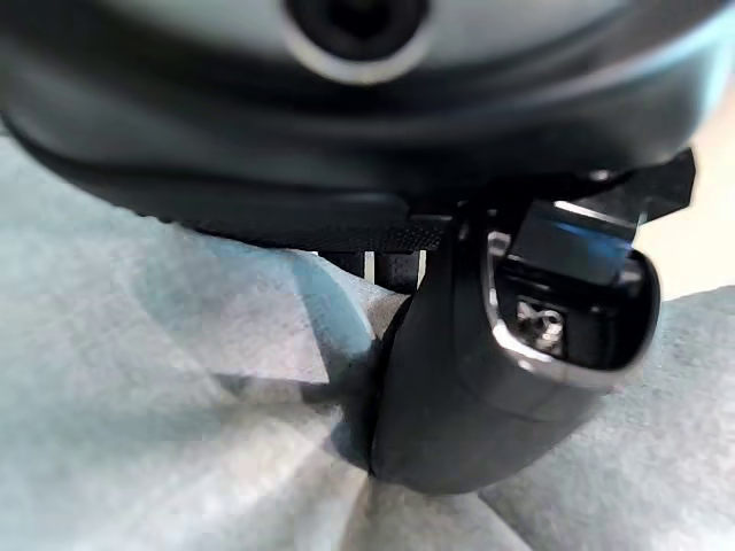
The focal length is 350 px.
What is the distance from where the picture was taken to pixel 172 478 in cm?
7.6

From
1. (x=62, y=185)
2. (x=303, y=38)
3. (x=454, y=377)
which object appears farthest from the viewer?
(x=62, y=185)

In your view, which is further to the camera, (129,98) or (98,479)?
(98,479)

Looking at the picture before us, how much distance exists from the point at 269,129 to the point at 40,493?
0.081 m

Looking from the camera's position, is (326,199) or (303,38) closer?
(303,38)

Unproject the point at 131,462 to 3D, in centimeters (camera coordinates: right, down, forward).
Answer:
(-5.5, 3.8, 7.6)

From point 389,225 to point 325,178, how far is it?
2.0 cm

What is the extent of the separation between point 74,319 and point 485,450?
102mm

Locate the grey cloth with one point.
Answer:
(138,379)

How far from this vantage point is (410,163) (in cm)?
5.5

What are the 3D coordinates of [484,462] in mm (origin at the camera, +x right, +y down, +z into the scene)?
(20, 34, 68)

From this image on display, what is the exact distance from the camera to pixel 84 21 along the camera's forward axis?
38 millimetres

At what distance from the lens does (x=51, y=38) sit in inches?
1.54

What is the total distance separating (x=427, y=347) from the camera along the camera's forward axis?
0.218 ft

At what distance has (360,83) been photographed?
0.045 metres

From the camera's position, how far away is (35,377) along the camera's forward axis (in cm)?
7.7

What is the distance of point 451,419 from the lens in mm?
66
